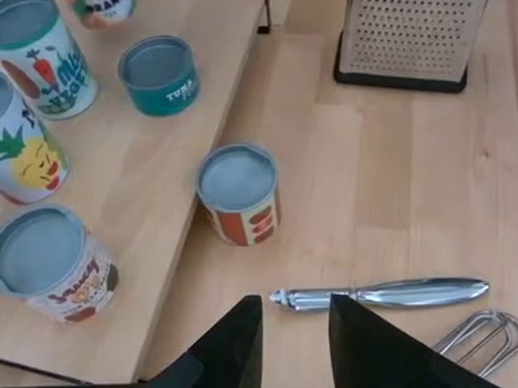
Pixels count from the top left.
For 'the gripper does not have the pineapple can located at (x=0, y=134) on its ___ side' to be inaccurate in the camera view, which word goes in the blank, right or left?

left

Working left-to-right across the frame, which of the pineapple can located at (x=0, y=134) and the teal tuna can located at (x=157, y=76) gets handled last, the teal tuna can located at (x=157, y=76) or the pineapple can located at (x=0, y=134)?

the teal tuna can

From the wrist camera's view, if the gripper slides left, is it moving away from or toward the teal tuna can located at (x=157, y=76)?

toward

